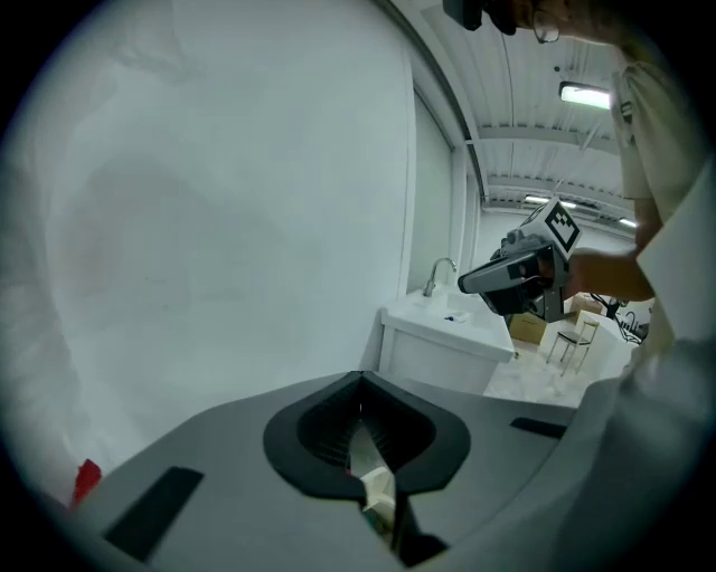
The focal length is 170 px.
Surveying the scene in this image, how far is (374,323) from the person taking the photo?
70.8cm

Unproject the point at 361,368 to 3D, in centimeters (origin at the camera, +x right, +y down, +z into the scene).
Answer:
(2.0, 36.4, 70.9)

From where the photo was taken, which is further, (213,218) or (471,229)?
(471,229)

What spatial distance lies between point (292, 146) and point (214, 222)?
0.25 metres

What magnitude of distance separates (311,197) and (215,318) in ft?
1.16

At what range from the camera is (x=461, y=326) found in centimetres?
58.4

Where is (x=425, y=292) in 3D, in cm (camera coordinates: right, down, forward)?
(44.0, 3.4, 104.1)

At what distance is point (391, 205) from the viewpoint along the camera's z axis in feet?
2.12

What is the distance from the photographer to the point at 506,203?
357.9cm

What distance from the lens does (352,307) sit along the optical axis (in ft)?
1.92

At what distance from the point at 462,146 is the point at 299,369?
3.02 meters

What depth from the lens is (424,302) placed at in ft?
3.00

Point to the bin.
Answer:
(378,494)

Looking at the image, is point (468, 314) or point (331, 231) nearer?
point (331, 231)

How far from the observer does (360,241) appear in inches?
21.72

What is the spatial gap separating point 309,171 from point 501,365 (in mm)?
2198

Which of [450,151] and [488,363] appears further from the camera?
[450,151]

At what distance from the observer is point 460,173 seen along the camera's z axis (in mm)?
1804
